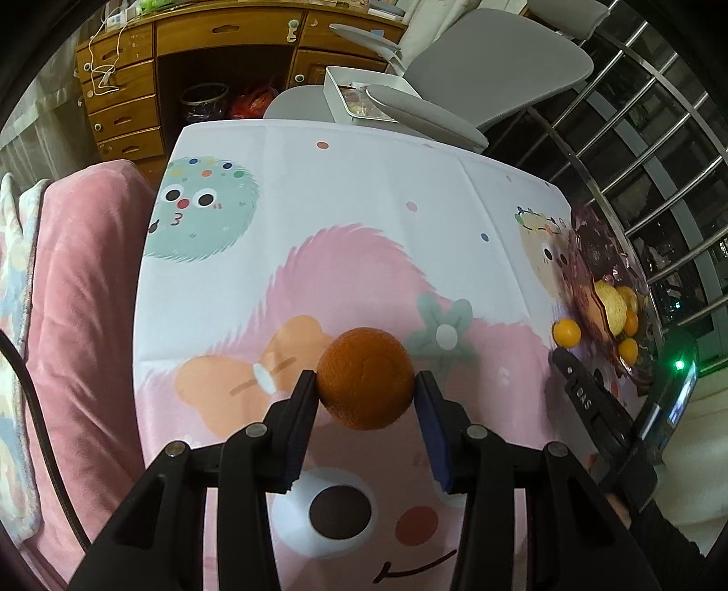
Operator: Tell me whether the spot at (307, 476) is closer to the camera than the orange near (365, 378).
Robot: no
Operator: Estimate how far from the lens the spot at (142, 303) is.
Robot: About 14.9 cm from the camera.
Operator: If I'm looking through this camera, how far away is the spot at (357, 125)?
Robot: The spot at (357, 125) sits about 47.4 cm away.
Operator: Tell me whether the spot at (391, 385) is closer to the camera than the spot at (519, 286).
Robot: yes
